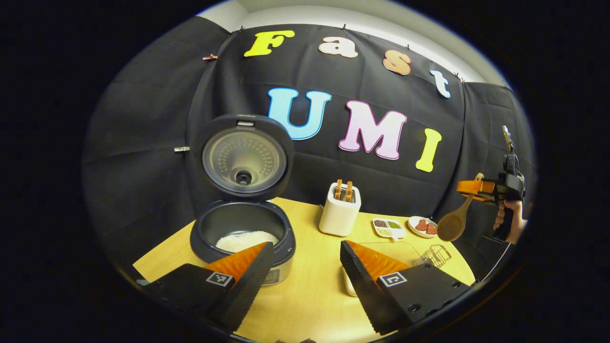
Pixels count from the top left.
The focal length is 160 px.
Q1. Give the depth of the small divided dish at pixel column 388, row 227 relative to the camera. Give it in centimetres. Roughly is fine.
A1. 59 centimetres

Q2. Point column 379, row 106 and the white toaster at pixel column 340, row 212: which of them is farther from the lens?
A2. point column 379, row 106

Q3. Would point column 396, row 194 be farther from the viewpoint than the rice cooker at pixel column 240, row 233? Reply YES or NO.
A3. YES

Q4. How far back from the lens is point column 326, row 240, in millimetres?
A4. 507 millimetres

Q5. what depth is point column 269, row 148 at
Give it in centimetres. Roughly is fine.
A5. 33 centimetres

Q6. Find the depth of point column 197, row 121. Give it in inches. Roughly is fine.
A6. 28 inches

